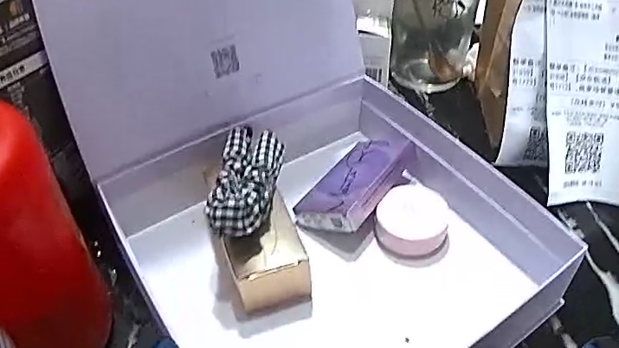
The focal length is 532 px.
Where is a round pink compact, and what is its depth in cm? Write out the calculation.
Pixel: (413, 222)
Edges: (412, 181), (412, 261)
Span in pixels = 261 - 181 = 80 px
True span ≈ 5.6 cm
Distance = focal length · true span / span in pixels = 532 · 5.6 / 80 = 37.2 cm
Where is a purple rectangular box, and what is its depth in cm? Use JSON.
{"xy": [350, 180], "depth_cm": 36.3}
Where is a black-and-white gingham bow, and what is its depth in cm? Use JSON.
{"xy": [241, 176], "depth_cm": 31.5}
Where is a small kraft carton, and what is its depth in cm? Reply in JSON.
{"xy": [272, 272], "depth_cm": 29.3}
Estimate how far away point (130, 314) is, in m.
0.309
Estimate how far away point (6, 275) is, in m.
0.199
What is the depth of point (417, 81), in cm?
49.9
